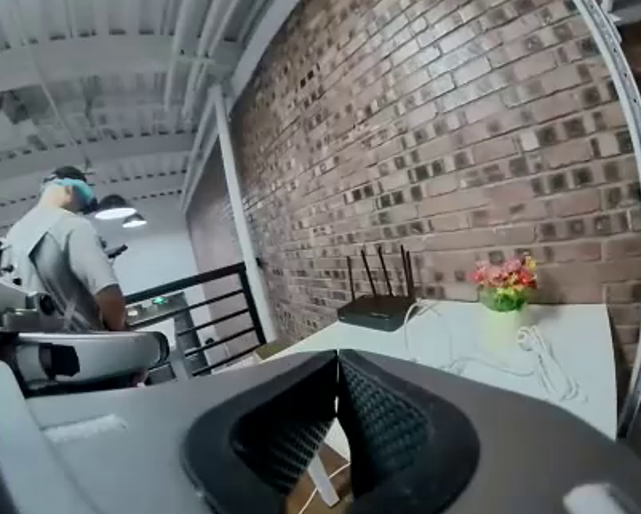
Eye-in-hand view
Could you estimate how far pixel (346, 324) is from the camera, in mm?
840 mm
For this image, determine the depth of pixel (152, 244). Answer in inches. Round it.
166 in
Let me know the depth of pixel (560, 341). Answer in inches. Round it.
14 in
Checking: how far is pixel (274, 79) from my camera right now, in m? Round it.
1.23 m
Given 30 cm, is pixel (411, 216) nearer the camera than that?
Nope
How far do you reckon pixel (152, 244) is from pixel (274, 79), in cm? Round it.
427 cm
